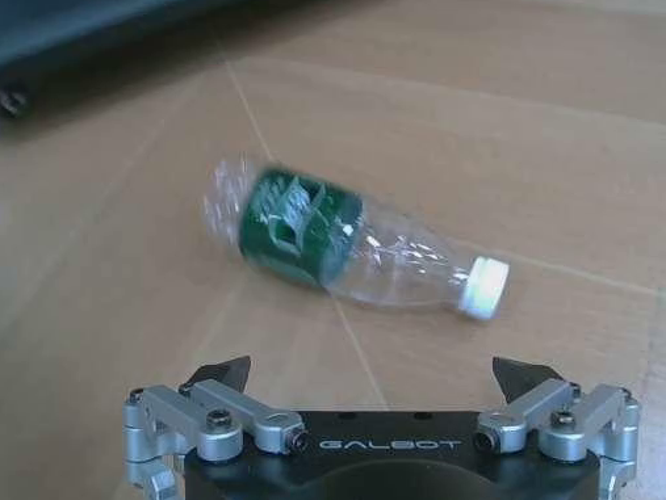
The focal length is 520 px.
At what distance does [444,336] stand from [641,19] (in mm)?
339

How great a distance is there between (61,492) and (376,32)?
0.42 m

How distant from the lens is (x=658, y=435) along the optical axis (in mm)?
247

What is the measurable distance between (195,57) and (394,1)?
195mm

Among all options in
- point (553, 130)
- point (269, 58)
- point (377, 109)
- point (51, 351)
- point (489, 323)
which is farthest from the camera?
point (269, 58)

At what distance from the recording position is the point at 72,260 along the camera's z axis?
1.195ft

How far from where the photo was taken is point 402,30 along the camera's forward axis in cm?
45.5

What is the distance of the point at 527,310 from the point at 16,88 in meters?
0.46

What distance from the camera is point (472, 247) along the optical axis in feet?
1.06

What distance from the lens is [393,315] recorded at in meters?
0.30

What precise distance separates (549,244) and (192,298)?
22.9 cm

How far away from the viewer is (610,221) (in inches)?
12.52

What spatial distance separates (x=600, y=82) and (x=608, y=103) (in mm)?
24

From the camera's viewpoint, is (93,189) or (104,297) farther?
(93,189)

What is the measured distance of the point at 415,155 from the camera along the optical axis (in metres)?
0.37

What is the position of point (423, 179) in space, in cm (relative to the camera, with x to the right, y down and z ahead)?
(6.4, -5.0, 35.9)

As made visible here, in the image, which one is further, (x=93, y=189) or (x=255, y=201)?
(x=93, y=189)

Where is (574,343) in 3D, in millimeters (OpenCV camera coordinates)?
(134, 52, 279)

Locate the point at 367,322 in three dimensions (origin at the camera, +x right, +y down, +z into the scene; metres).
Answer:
(0.020, 0.043, 0.304)

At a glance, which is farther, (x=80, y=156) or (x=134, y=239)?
(x=80, y=156)

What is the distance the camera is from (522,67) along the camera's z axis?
0.41 m

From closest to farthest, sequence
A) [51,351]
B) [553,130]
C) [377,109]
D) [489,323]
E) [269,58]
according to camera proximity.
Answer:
[489,323] < [51,351] < [553,130] < [377,109] < [269,58]

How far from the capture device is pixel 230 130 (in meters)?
0.42
